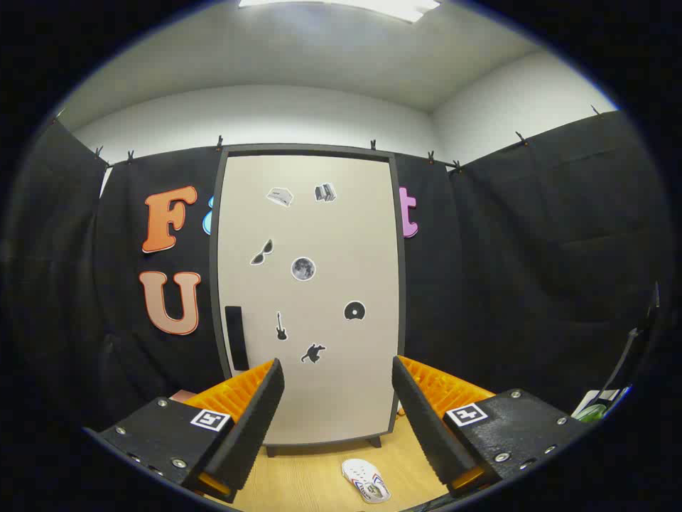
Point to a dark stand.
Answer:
[629, 362]

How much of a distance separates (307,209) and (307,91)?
1677 millimetres

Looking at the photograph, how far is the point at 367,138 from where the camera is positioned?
1.40 m

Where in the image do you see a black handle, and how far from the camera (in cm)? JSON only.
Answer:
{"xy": [235, 338], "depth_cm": 34.8}

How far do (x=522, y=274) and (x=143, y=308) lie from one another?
5.310ft

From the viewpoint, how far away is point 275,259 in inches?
15.62

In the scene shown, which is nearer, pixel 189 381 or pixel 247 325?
pixel 247 325

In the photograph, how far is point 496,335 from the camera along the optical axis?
0.85 metres

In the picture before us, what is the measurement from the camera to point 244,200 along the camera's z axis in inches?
15.42

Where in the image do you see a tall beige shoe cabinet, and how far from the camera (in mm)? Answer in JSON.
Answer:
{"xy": [310, 299], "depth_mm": 404}

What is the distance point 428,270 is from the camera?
1.18m

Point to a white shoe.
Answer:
(365, 479)

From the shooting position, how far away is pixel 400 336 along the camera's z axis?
1.440 feet

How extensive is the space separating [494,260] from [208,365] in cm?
136.6

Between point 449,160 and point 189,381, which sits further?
point 449,160

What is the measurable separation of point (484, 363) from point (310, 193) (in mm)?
1153

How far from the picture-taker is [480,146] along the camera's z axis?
1.14 m

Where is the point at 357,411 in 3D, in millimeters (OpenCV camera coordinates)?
(39, 391, 403)

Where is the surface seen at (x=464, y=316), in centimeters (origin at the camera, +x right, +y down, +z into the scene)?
(64.4, 34.9, 104.8)

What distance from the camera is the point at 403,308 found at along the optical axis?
1.464 ft

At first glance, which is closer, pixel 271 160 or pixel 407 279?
pixel 271 160
